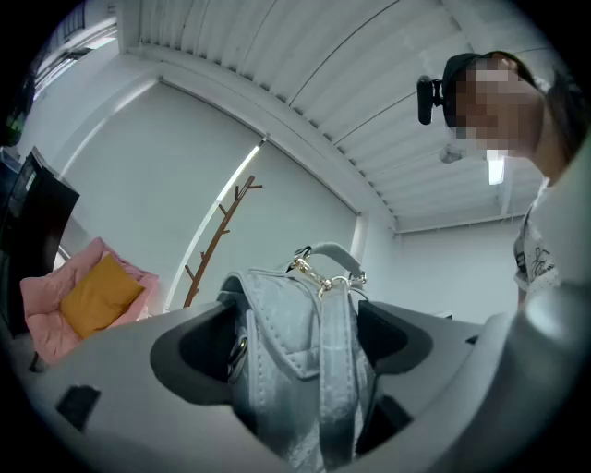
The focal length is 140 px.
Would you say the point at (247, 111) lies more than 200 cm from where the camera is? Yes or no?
No

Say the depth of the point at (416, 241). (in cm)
203

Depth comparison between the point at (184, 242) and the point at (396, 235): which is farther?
point at (396, 235)

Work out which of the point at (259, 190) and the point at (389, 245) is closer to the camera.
point at (259, 190)

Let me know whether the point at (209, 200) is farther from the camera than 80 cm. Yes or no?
Yes

